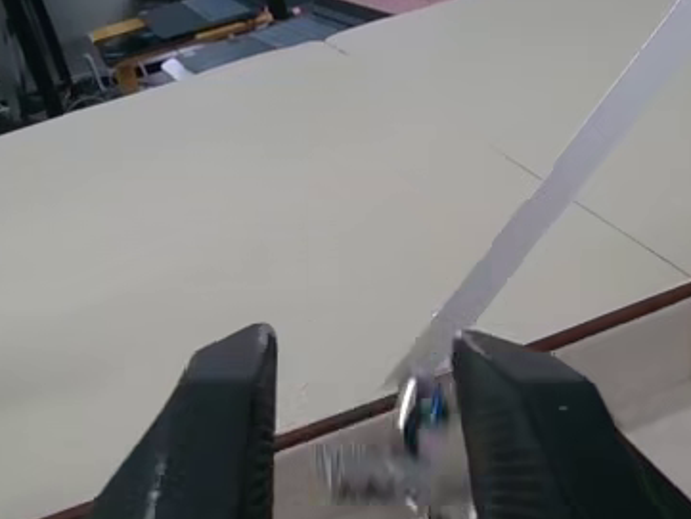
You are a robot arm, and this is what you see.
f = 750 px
[request] How far from the camera would you say the spot at (x=603, y=234) is?
[reply] 29.2 cm
[request] How far off is the spot at (x=540, y=359) from the spot at (x=561, y=200)?
[reply] 6.8 cm
[request] Distance of the spot at (x=540, y=424) from the lens?
[reply] 7.2 cm
[request] Does the gap between the lens and the spot at (x=540, y=359) exceed 4 cm? Write 1 for yes and 0 for no.
[reply] 1
[request] farther from camera: the spot at (x=651, y=54) than the spot at (x=222, y=458)? Write 1 for yes and 0 for no.
[reply] 1
[request] what's the real distance the spot at (x=337, y=491) to the spot at (x=603, y=234)
[reply] 18.3 cm
[request] Let me know the depth of the spot at (x=337, y=491).
[reply] 14.9 cm
[request] Is the separation between the spot at (x=561, y=200) and the camera under 30 cm? Write 1 for yes and 0 for no.
[reply] 1
